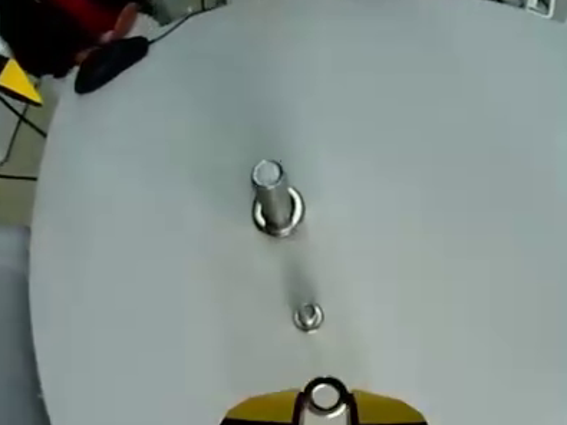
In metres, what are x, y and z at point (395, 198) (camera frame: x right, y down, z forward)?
(0.084, -0.012, 0.221)

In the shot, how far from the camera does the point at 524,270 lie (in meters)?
0.189

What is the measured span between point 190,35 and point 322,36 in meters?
0.166

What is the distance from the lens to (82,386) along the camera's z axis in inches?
7.30

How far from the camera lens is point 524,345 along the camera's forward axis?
0.545 ft

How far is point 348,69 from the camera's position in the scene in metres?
0.280

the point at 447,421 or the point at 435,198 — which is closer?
the point at 447,421

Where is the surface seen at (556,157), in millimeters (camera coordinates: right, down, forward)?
(288, -76, 229)

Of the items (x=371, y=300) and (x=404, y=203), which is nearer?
(x=371, y=300)

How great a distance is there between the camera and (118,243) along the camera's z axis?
0.230m

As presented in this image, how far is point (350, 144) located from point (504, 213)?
144mm

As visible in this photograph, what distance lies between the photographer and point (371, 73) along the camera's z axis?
27.6 cm

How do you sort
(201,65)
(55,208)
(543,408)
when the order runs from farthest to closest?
(201,65) > (55,208) > (543,408)

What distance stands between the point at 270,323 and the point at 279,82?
0.713 ft

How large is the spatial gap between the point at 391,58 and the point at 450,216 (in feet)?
0.610

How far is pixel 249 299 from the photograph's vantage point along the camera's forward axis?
7.96 inches

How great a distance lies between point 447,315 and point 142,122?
0.320m

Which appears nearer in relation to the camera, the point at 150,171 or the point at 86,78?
the point at 150,171

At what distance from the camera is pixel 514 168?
0.225m

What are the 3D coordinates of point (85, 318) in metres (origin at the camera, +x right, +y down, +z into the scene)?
(-0.171, 0.080, 0.208)

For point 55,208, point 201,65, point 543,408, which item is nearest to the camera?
point 543,408

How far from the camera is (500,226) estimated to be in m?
0.205

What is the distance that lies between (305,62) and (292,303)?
0.234m
